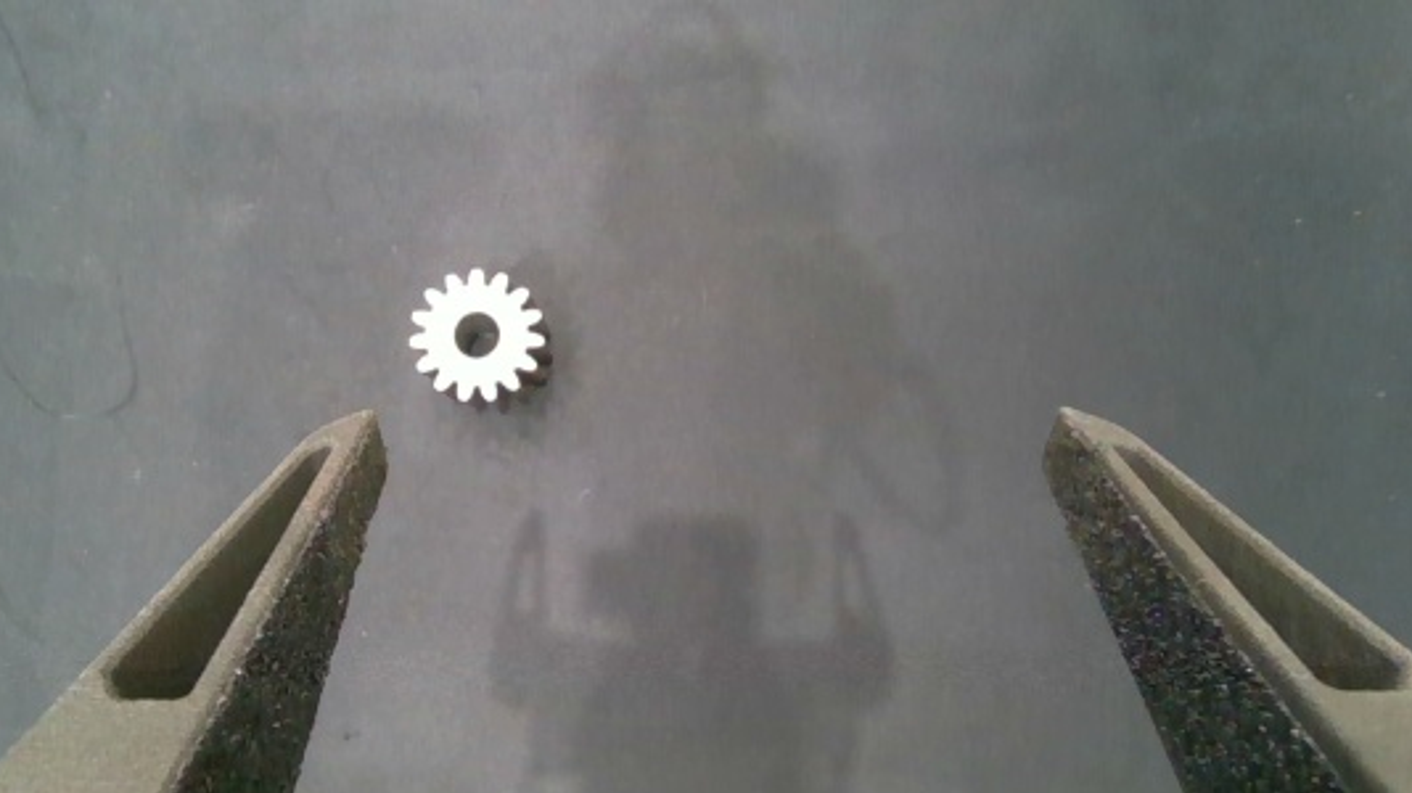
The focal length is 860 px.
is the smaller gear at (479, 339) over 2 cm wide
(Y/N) Y
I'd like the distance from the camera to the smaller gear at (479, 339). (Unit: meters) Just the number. 0.284
